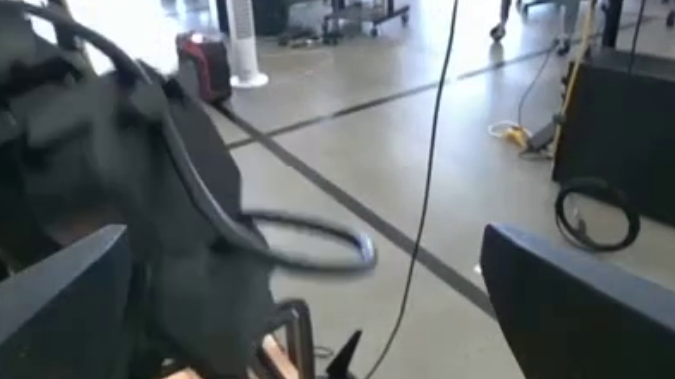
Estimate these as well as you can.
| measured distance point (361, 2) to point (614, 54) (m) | 3.14 |
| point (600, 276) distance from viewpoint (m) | 0.09 |
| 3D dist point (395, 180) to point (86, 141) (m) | 2.49 |
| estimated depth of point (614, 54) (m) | 2.34 |
